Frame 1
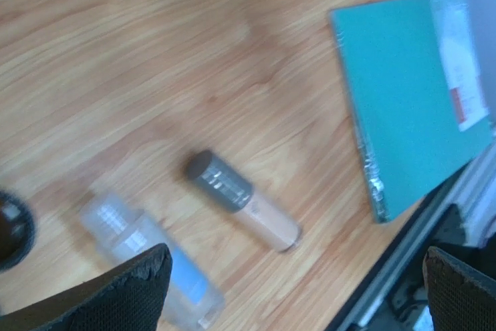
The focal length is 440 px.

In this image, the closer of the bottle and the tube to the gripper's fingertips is the bottle.
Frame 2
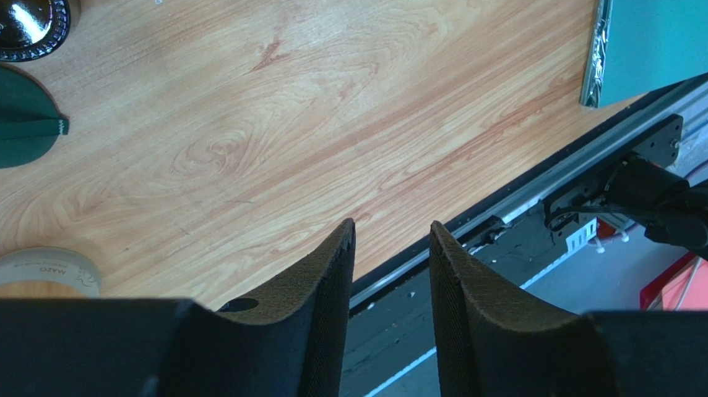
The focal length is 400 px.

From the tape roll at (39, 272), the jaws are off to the right as seen in the photo.
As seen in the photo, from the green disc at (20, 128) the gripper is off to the right.
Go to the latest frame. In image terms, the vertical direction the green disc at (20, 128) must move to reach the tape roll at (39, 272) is down.
